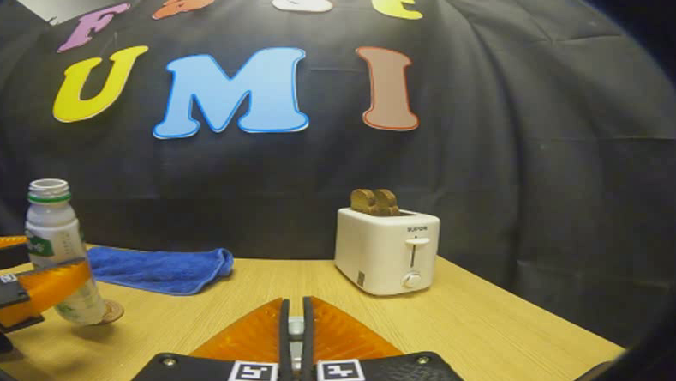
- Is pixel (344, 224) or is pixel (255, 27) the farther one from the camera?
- Pixel (255, 27)
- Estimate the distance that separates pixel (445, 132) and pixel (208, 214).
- Approx. 654 millimeters
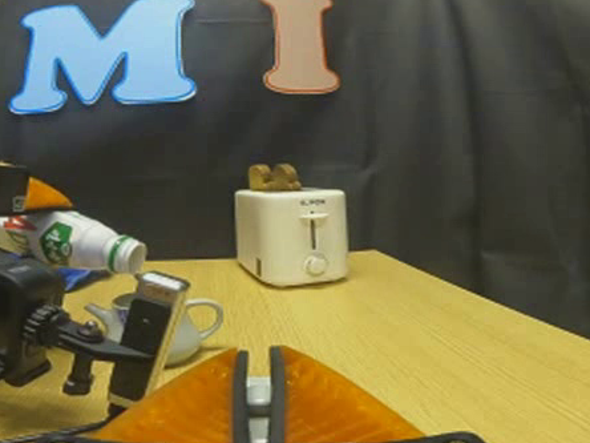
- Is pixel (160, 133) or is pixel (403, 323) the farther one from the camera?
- Pixel (160, 133)
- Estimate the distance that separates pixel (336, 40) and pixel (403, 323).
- Approx. 667 millimeters
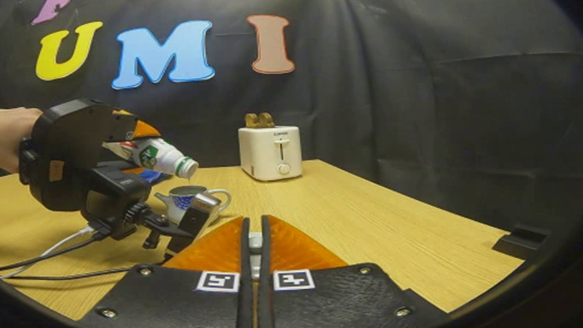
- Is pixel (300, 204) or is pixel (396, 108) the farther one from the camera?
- Pixel (396, 108)
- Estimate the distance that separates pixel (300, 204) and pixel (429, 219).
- Approx. 231 millimeters
